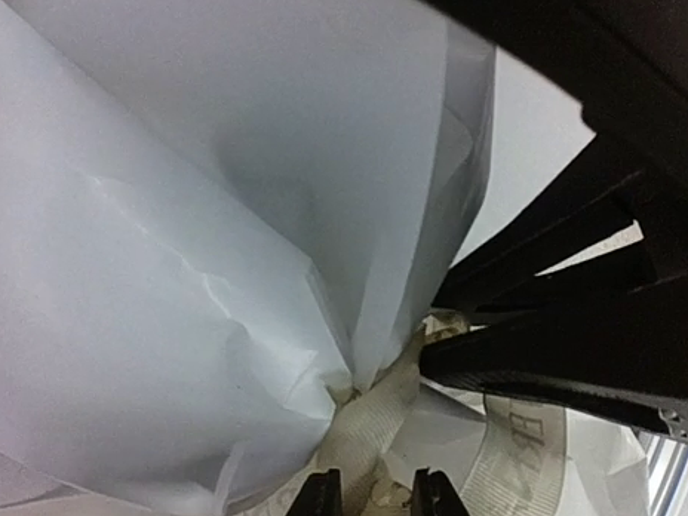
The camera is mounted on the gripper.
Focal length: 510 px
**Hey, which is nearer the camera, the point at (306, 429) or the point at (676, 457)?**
The point at (306, 429)

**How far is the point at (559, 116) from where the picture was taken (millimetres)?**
236 mm

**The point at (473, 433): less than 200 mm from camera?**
Yes

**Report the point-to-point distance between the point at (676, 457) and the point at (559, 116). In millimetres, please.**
244 mm

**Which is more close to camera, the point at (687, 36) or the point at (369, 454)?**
The point at (687, 36)

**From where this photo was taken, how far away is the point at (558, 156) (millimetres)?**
233 mm

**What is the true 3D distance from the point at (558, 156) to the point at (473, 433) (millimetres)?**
175 mm

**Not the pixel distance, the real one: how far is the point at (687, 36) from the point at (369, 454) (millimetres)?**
97 mm

